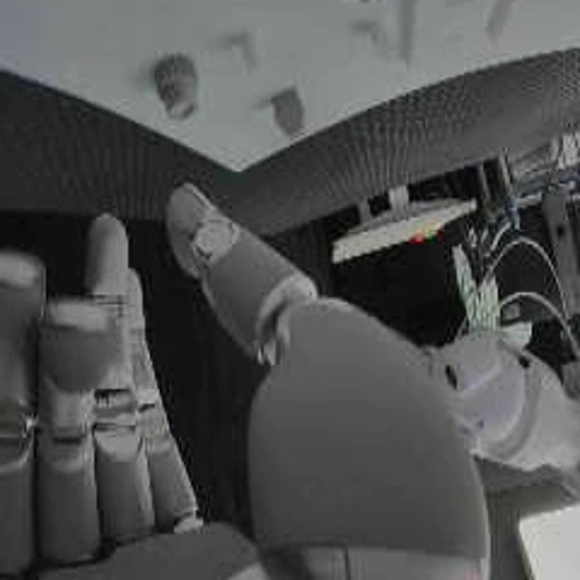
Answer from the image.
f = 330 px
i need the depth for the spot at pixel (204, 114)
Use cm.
19.8 centimeters.
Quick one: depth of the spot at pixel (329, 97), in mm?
235 millimeters.
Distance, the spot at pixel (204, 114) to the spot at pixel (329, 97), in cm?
9.5 centimeters.
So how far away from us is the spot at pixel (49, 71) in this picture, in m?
0.104 meters.
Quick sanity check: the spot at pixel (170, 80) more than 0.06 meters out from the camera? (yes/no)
Yes.
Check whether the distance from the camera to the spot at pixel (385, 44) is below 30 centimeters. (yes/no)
Yes.
